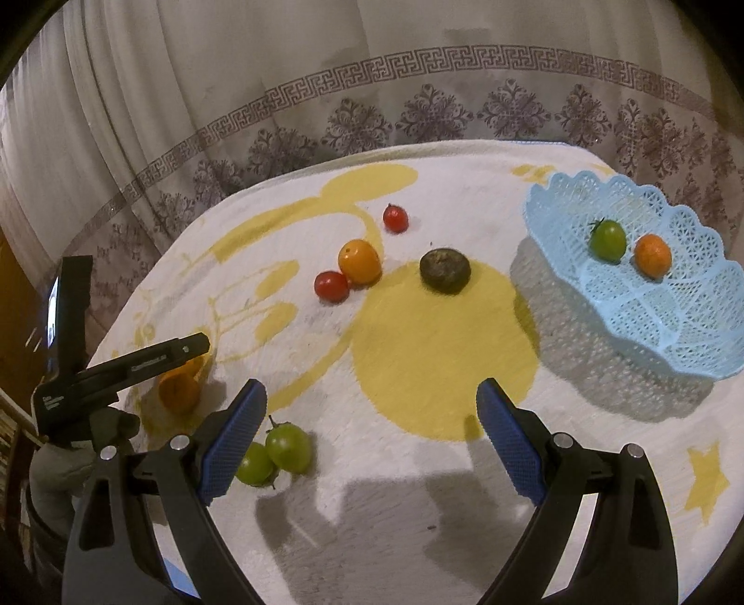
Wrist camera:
**Suppose the green fruit near x=288, y=444 were placed in the orange near x=360, y=265's spot. Would it appear smaller in the camera image than it does now?**
Yes.

**If the camera may only move in a straight line, which of the orange near x=360, y=265 or the green fruit near x=288, y=444 is the shorter trip to bump?**
The green fruit.

**Suppose a tracker confused the two and placed the green fruit near x=288, y=444 at the dark brownish fruit near x=445, y=267's location. In the image, is its error toward the right or left?**
Right.

**Which direction should the green fruit near x=288, y=444 be nudged, right or left, to bring it sideways toward the dark brownish fruit near x=445, y=267 in the picture?**
Right.

